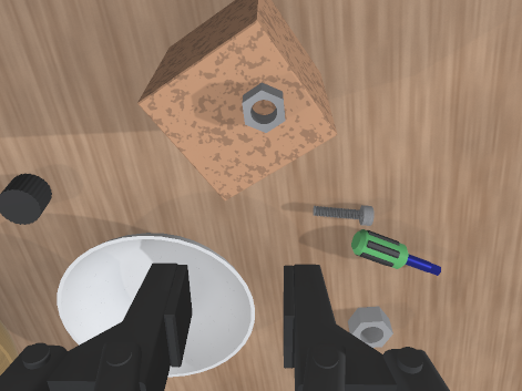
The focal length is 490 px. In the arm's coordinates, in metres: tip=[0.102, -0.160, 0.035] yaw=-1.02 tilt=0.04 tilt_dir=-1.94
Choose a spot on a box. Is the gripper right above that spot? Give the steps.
Box: pixel (218, 85)
Where the gripper would land: (251, 84)
Offset right in the image ≈ -0.016 m
Offset up in the image ≈ -0.001 m
Image right, in the arm's axes = (cos(yaw), sin(yaw)) = (cos(-1.02), sin(-1.02)) = (0.523, -0.852)
Image up, in the arm's axes = (-sin(yaw), cos(yaw)) = (0.852, 0.523)
Move = offset right · image right + offset up · image up = -0.016 · (0.523, -0.852) + (-0.001) · (0.852, 0.523) = (-0.009, 0.013) m
Goal = tip + move = (0.102, -0.160) + (-0.009, 0.013) = (0.093, -0.147) m
Distance to move = √((-0.009)² + 0.013²) = 0.016 m
Lined up (within 0.02 m)? 0.016 < 0.02, so yes
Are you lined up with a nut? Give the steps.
Nut: pixel (259, 119)
Where the gripper would land: (251, 84)
Offset right in the image ≈ 0.003 m
Offset up in the image ≈ -0.016 m
Image right, in the arm's axes = (cos(yaw), sin(yaw)) = (cos(-1.02), sin(-1.02)) = (0.523, -0.852)
Image up, in the arm's axes = (-sin(yaw), cos(yaw)) = (0.852, 0.523)
Move = offset right · image right + offset up · image up = 0.003 · (0.523, -0.852) + (-0.016) · (0.852, 0.523) = (-0.012, -0.011) m
Goal = tip + move = (0.102, -0.160) + (-0.012, -0.011) = (0.090, -0.171) m
Distance to move = √((-0.012)² + (-0.011)²) = 0.016 m
Lined up (within 0.02 m)? 0.016 < 0.02, so yes
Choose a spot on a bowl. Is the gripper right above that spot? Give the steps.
Bowl: pixel (120, 276)
Where the gripper would land: (251, 84)
Offset right in the image ≈ -0.116 m
Offset up in the image ≈ -0.204 m
Image right, in the arm's axes = (cos(yaw), sin(yaw)) = (cos(-1.02), sin(-1.02)) = (0.523, -0.852)
Image up, in the arm's axes = (-sin(yaw), cos(yaw)) = (0.852, 0.523)
Move = offset right · image right + offset up · image up = -0.116 · (0.523, -0.852) + (-0.204) · (0.852, 0.523) = (-0.234, -0.008) m
Goal = tip + move = (0.102, -0.160) + (-0.234, -0.008) = (-0.132, -0.168) m
Distance to move = √((-0.234)² + (-0.008)²) = 0.234 m
Lined up (within 0.02 m)? 0.234 ≥ 0.02, so no
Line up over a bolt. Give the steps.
Bolt: pixel (351, 214)
Where the gripper would land: (251, 84)
Offset right in the image ≈ 0.071 m
Offset up in the image ≈ -0.137 m
Image right, in the arm's axes = (cos(yaw), sin(yaw)) = (cos(-1.02), sin(-1.02)) = (0.523, -0.852)
Image up, in the arm's axes = (-sin(yaw), cos(yaw)) = (0.852, 0.523)
Move = offset right · image right + offset up · image up = 0.071 · (0.523, -0.852) + (-0.137) · (0.852, 0.523) = (-0.080, -0.132) m
Goal = tip + move = (0.102, -0.160) + (-0.080, -0.132) = (0.022, -0.292) m
Distance to move = √((-0.080)² + (-0.132)²) = 0.154 m
Lined up before moving (within 0.02 m)? 0.154 ≥ 0.02, so no
